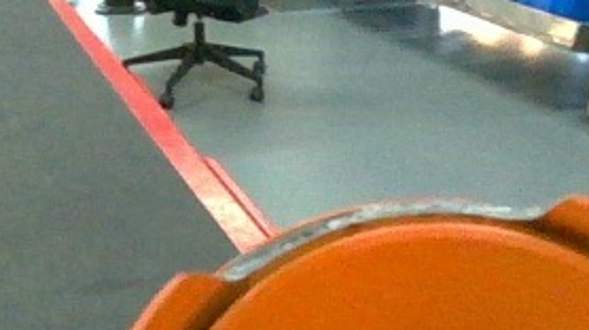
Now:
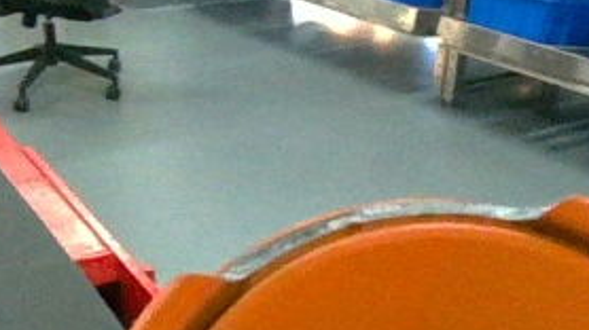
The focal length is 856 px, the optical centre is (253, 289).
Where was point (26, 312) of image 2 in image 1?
out of view
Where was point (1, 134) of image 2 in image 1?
[182, 142]
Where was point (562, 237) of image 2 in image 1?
on the gripper
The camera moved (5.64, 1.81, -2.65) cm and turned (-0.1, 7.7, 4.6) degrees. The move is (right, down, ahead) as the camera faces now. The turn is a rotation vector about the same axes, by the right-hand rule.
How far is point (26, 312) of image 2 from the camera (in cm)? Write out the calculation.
Same point in image 1: out of view, so can't triangulate
Depth ≈ 54.6 cm
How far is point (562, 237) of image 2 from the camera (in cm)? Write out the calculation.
Same point in image 1: it moves with the camera, so can't triangulate
Depth ≈ 7.2 cm
